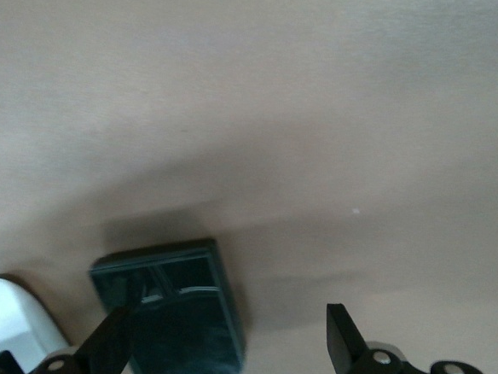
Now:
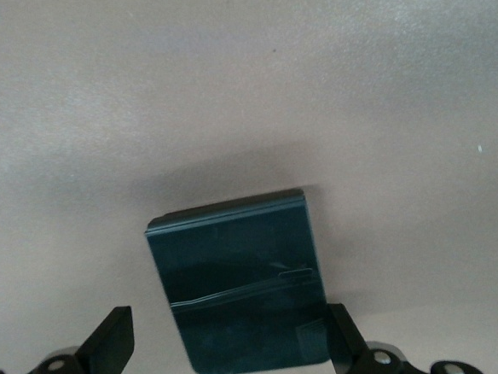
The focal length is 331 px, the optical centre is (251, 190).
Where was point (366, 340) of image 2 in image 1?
[276, 359]
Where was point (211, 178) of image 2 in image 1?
[145, 228]
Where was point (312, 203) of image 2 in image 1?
[225, 251]
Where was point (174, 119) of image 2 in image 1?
[113, 183]
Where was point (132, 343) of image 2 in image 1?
on the gripper
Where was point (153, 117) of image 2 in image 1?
[97, 180]
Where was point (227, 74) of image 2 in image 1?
[151, 151]
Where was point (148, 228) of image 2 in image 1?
[93, 267]
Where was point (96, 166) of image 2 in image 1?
[56, 214]
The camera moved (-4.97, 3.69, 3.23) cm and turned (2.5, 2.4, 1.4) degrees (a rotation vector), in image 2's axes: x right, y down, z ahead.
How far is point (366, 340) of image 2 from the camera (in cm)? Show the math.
Same point in image 1: (276, 359)
Lens distortion: small
With the camera's turn undone = (276, 359) rotated by (-2.5, -2.4, -1.4) degrees = (267, 377)
Shift in x = 267 − 366 = -99 px
Pixels from centre = 267 − 251 = 16 px
Depth = (focal length × move right − pixels from centre × move ahead) ÷ shift = (331 × (-4.97) − 16 × 3.23) ÷ (-99) = (-1645.07 − 51.68) ÷ (-99) = -1696.75 ÷ (-99) = 17.1 cm
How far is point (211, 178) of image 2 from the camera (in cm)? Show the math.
Same point in image 1: (145, 228)
Lens distortion: small
With the camera's turn undone = (145, 228) rotated by (-2.5, -2.4, -1.4) degrees = (130, 246)
Shift in x = 130 − 211 = -81 px
Pixels from centre = 130 − 251 = -121 px
Depth = (focal length × move right − pixels from centre × move ahead) ÷ shift = (331 × (-4.97) − (-121) × 3.23) ÷ (-81) = (-1645.07 − (-390.83)) ÷ (-81) = -1254.24 ÷ (-81) = 15.5 cm
